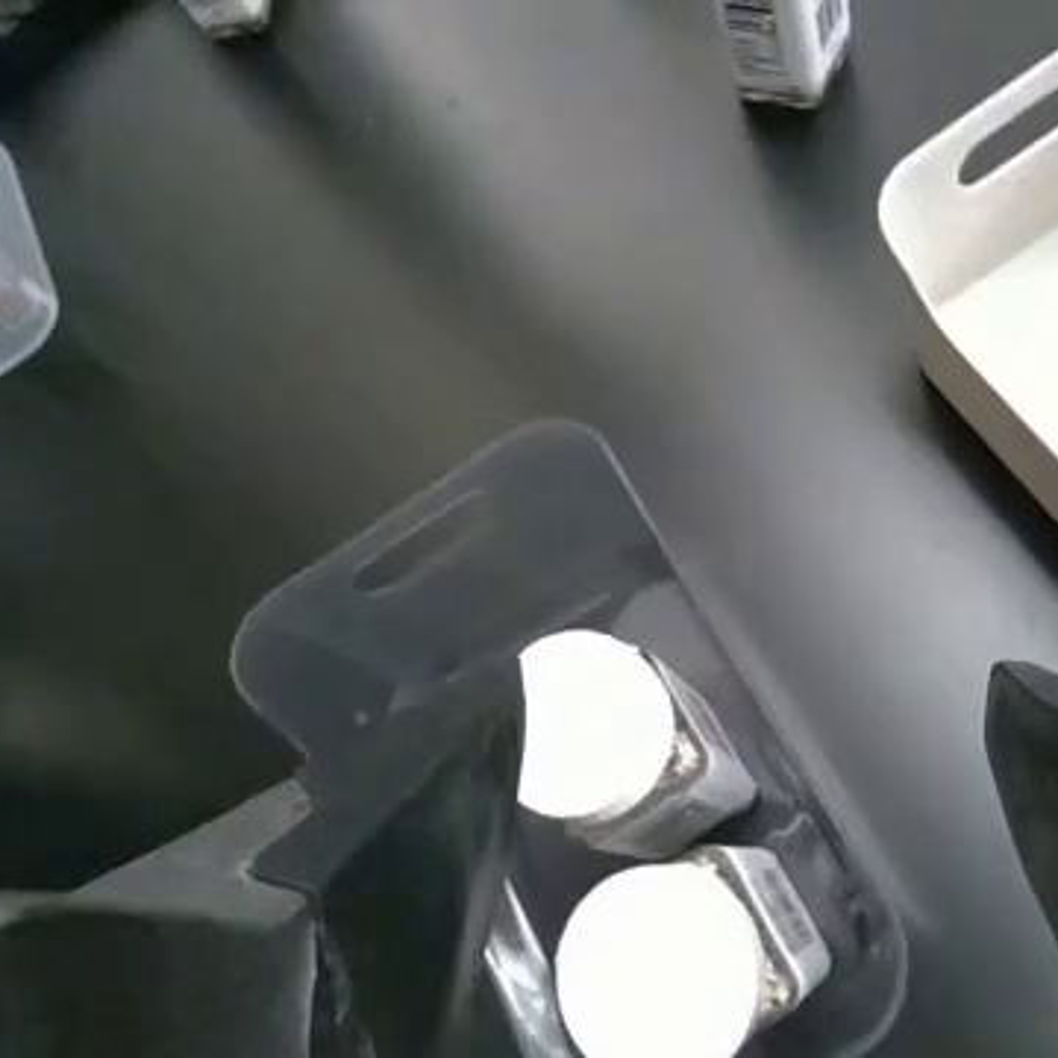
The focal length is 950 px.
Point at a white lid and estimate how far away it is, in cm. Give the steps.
Location: (662, 950)
Endpoints: (556, 961), (762, 961)
Apparent size = 762 - 556 = 206 px
Actual size ≈ 4.4 cm
Distance = focal length × actual size / apparent size = 950 × 4.4 / 206 = 20.3 cm
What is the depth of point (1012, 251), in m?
0.355
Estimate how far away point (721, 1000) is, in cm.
19.0
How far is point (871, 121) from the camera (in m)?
0.409
